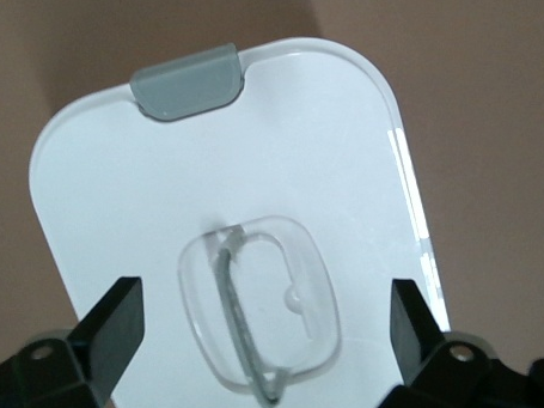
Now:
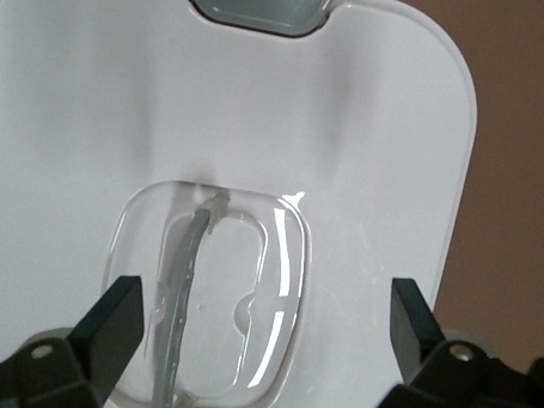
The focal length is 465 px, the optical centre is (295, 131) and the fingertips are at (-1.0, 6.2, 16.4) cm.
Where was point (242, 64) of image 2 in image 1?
[202, 139]
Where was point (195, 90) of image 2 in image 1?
[181, 171]
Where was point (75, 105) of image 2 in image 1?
[112, 218]
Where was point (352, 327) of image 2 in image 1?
[373, 278]
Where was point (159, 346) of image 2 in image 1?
[236, 347]
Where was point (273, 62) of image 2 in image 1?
[222, 128]
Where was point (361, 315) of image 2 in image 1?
[375, 267]
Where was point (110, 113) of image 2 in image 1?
[136, 211]
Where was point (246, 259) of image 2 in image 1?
[275, 264]
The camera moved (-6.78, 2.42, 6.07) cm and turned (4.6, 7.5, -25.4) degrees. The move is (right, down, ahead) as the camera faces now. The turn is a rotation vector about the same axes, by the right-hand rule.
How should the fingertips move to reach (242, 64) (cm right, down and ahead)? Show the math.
In image 1: (202, 139)
Lens distortion: small
With the camera's turn undone = (202, 139) rotated by (-4.6, -7.5, 25.4) degrees = (136, 120)
Parallax in x = 136 - 242 = -106 px
Pixels from centre = 136 - 295 = -159 px
Depth = (focal length · move right - pixels from centre · move ahead) / parallax = (465 · (-6.78) - (-159) · 6.07) / (-106) = (-3152.7 - (-965.13)) / (-106) = -2187.57 / (-106) = 20.6 cm
Right of the camera = (x - centre x) · depth / focal length = (242 - 295) · 20.6 / 465 = -2.3 cm
Down from the camera = (y - centre y) · depth / focal length = (64 - 131) · 20.6 / 465 = -3.0 cm
Offset = (right, down, depth) - fingertips = (-2.3, -3.0, 20.6) - (-1.0, 6.2, 16.4) = (-1.3, -9.2, 4.2) cm
Is that point where the fingertips would close? no
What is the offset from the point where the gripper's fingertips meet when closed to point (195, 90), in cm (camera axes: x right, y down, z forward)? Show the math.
In image 1: (181, 171)
Lens distortion: small
With the camera's turn undone = (181, 171) rotated by (-4.6, -7.5, 25.4) degrees = (100, 141)
Parallax in x = 100 - 195 = -95 px
Pixels from centre = 100 - 295 = -195 px
Depth = (focal length · move right - pixels from centre · move ahead) / parallax = (465 · (-6.78) - (-195) · 6.07) / (-95) = (-3152.7 - (-1183.65)) / (-95) = -1969.05 / (-95) = 20.7 cm
Right of the camera = (x - centre x) · depth / focal length = (195 - 295) · 20.7 / 465 = -4.5 cm
Down from the camera = (y - centre y) · depth / focal length = (90 - 131) · 20.7 / 465 = -1.8 cm
Offset = (right, down, depth) - fingertips = (-4.5, -1.8, 20.7) - (-1.0, 6.2, 16.4) = (-3.5, -8.0, 4.3) cm
Is that point where the fingertips would close? no
